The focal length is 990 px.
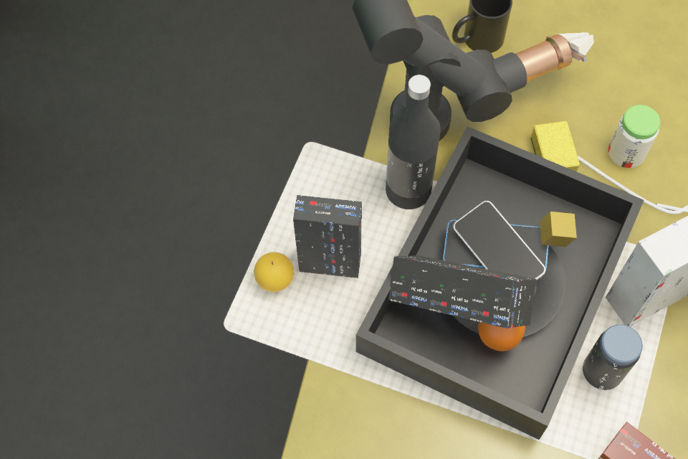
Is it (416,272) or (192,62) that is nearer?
(416,272)

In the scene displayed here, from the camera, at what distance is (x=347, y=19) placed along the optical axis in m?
2.779

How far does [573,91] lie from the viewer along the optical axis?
5.644 ft

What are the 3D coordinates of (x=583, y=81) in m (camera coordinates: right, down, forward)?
(0.417, -0.258, 1.729)

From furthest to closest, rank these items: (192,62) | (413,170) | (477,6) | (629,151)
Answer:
(192,62)
(477,6)
(629,151)
(413,170)

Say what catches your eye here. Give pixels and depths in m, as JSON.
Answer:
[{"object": "box", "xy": [328, 235], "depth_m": 1.439}, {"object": "phone", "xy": [497, 242], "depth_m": 1.520}]

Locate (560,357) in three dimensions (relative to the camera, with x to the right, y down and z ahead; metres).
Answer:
(0.328, 0.194, 1.501)

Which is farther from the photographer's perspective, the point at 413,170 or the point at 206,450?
the point at 206,450

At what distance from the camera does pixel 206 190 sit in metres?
2.539

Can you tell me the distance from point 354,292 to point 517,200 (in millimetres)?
313

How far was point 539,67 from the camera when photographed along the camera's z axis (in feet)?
5.204

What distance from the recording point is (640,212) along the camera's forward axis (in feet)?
5.296

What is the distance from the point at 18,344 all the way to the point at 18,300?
0.113 metres

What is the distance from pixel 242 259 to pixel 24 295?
1.755 feet

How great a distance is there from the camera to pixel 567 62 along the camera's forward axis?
1601mm

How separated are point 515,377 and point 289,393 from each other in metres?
0.912

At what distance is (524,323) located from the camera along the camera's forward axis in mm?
1393

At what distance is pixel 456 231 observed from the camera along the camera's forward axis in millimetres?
1539
